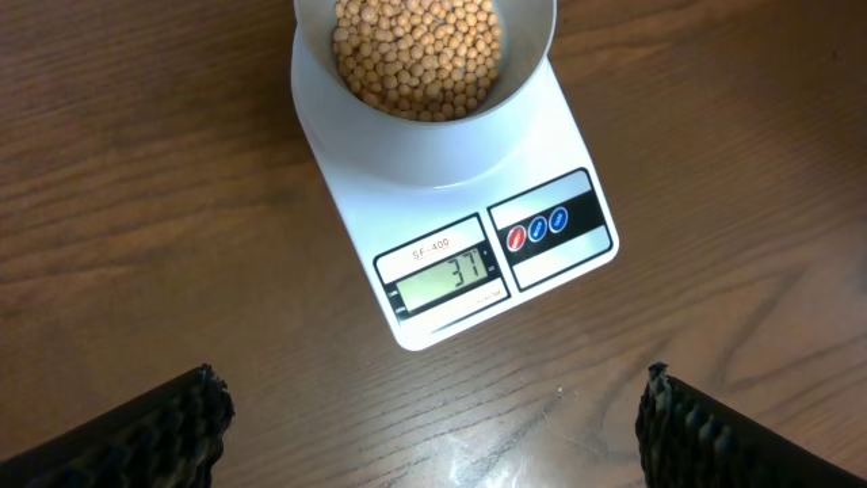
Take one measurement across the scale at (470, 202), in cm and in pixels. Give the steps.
Real size ≈ 15.1 cm
Edge pixels: (334, 200), (567, 103)
Size in pixels = √((567 - 334)² + (200 - 103)²) = 252 px
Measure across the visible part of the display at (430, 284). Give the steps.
Real size ≈ 5.1 cm
Edge pixels: (402, 296), (482, 262)
Size in pixels = √((482 - 402)² + (296 - 262)²) = 87 px
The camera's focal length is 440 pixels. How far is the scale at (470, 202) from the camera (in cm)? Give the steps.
Distance from the camera = focal length · real size / size in pixels = 440 · 15.1 / 252 = 26.4 cm
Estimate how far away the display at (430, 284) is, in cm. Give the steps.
Distance from the camera = focal length · real size / size in pixels = 440 · 5.1 / 87 = 25.8 cm
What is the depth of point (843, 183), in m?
0.315
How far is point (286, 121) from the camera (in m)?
0.269
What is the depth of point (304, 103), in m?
0.235
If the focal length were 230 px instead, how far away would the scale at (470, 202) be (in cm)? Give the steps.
Distance from the camera = focal length · real size / size in pixels = 230 · 15.1 / 252 = 13.8 cm
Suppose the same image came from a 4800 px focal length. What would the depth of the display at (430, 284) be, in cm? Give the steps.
Distance from the camera = focal length · real size / size in pixels = 4800 · 5.1 / 87 = 281.4 cm
